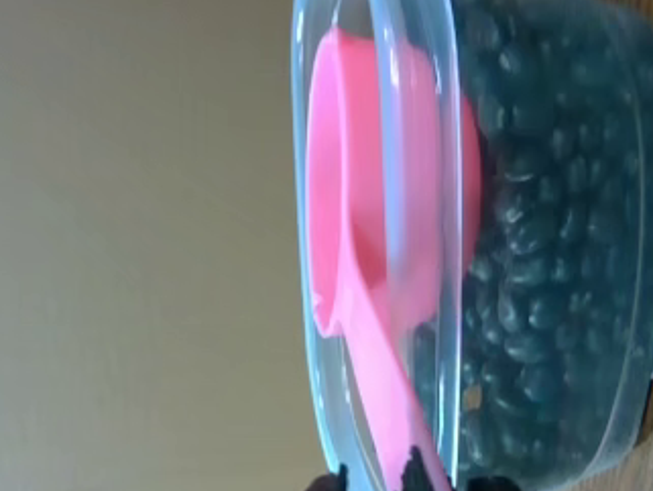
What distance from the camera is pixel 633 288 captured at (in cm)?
14.5

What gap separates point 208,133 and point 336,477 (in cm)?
44.4

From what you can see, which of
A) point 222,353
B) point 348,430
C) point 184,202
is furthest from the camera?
point 222,353

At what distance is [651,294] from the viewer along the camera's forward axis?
14.7 cm

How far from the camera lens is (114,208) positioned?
0.511 m

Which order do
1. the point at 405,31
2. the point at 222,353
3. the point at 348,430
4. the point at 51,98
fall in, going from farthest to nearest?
the point at 222,353
the point at 51,98
the point at 348,430
the point at 405,31

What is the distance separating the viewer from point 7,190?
495 millimetres

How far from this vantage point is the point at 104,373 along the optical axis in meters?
0.540

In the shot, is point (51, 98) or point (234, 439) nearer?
point (51, 98)

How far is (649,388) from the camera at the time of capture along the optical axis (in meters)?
0.161

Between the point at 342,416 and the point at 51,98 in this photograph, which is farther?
the point at 51,98

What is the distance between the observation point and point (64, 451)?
21.58 inches

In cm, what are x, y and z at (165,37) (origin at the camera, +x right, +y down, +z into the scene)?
(-11.1, -14.7, 49.0)

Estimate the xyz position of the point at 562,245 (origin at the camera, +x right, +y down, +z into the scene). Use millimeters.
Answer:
(51, 0, 138)

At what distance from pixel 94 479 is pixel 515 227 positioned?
51.8 cm

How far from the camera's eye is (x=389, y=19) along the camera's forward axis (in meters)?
0.115

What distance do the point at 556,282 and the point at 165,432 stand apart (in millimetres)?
481

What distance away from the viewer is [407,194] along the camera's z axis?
11.5cm

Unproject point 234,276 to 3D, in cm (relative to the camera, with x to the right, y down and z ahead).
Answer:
(-7.1, 2.5, 54.1)

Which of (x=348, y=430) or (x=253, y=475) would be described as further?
(x=253, y=475)

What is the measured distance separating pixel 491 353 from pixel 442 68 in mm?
64

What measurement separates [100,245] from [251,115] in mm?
148

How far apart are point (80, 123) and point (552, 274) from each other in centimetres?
42.7
